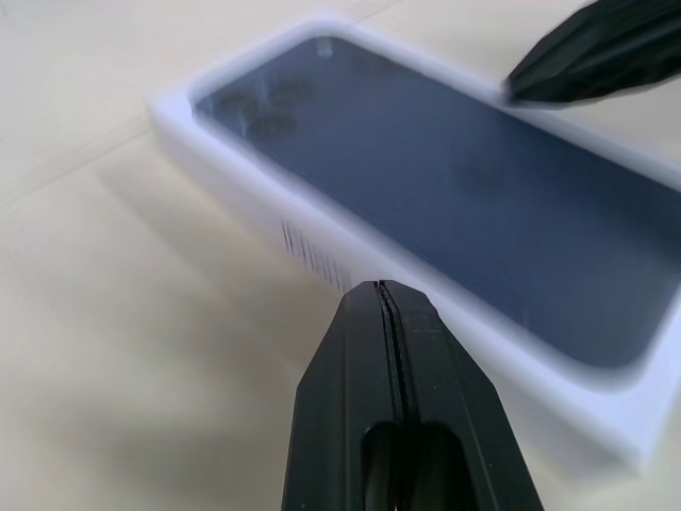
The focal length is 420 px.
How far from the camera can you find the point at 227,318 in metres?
0.127

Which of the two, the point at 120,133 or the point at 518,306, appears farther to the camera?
the point at 120,133

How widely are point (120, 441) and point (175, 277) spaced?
51 mm

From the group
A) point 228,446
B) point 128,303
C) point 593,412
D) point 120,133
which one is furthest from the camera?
point 120,133

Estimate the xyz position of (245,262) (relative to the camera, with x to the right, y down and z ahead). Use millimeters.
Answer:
(-31, 2, 137)

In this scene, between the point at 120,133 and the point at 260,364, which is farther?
the point at 120,133

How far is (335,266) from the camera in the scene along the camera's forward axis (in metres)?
0.122

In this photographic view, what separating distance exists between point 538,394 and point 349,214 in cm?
6.6

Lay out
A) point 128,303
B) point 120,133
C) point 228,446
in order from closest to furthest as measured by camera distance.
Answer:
point 228,446
point 128,303
point 120,133

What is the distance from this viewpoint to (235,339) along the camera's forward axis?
0.404 feet

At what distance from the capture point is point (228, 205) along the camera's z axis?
15.1 cm

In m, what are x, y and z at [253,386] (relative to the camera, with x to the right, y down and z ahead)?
(-0.023, 0.036, 0.115)

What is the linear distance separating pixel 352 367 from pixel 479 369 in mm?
20

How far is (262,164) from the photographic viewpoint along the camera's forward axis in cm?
14.6

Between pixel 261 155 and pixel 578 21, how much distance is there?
11.3 centimetres

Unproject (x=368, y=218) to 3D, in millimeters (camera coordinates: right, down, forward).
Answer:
(8, -11, 119)

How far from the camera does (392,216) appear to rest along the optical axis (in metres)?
0.118

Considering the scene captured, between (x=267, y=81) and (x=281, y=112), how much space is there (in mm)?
21

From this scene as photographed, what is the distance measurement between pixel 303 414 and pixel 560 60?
135 mm

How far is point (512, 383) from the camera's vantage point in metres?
0.090

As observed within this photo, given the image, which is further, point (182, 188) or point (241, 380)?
point (182, 188)

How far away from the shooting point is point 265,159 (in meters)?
0.146

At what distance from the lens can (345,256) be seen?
11.8 cm
